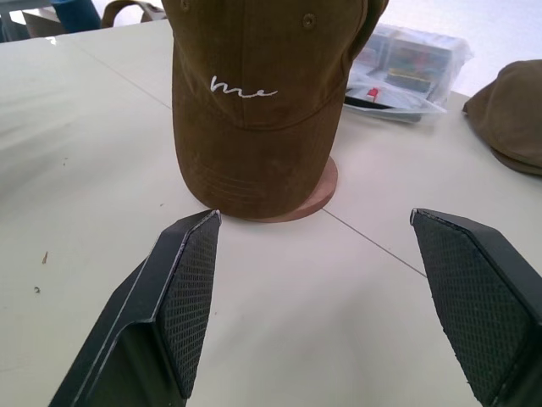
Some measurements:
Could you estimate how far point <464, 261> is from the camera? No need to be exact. Looks like 3 in.
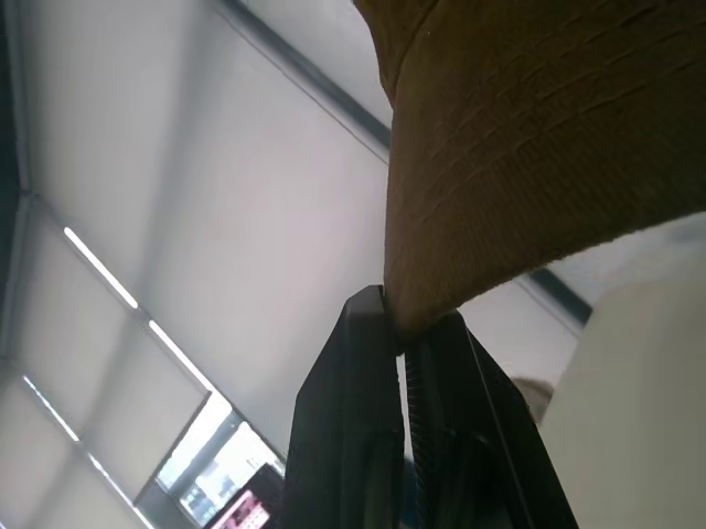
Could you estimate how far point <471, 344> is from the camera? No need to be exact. Looks like 3 in.
